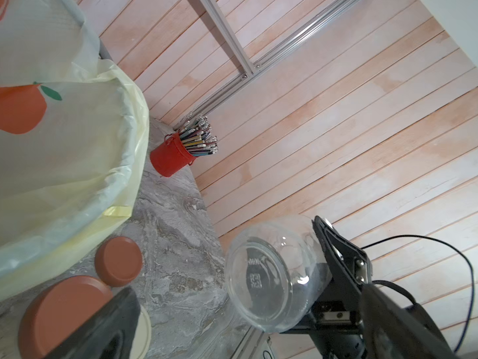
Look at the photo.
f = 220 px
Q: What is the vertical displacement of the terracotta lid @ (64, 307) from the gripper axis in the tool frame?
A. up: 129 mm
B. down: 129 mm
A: B
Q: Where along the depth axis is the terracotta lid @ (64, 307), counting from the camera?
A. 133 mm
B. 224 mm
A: B
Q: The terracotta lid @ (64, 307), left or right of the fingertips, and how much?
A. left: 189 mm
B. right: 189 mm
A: A
